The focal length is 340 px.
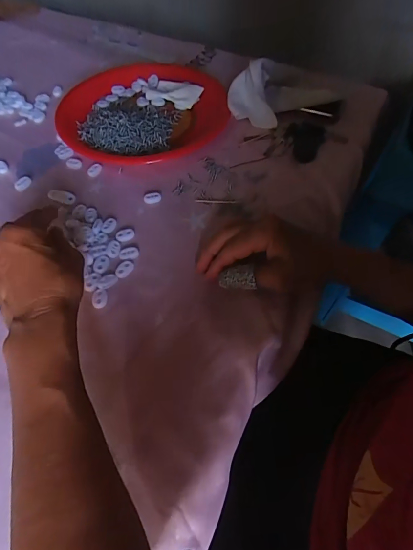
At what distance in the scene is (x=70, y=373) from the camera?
0.240m

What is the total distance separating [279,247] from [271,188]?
141 mm

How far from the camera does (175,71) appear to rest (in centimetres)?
58.8

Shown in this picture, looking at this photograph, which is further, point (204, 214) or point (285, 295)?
point (204, 214)

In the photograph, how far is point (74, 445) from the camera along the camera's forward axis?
8.32 inches

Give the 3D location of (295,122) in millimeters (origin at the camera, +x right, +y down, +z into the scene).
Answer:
(137, -233, 515)

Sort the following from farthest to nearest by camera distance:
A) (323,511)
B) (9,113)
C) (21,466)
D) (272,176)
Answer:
(9,113) > (272,176) > (323,511) > (21,466)

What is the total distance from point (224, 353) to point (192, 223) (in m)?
0.175

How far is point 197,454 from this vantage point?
11.25 inches

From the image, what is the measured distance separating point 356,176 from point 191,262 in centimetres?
27.4

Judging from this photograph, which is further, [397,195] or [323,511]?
[397,195]

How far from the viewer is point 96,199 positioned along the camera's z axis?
450 millimetres

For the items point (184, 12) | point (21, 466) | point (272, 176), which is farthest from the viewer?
point (184, 12)

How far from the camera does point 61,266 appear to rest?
0.286 metres

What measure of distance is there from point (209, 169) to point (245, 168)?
50 mm

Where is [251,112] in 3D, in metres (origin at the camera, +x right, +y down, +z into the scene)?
(0.070, -0.249, 0.517)

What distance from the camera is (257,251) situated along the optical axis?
13.51 inches

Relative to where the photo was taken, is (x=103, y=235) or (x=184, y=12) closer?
(x=103, y=235)

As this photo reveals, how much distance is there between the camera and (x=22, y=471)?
204 millimetres

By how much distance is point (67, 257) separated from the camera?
0.980ft

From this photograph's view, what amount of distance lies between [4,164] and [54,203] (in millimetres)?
108

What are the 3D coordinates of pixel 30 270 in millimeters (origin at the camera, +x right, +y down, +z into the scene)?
(-137, -4, 274)
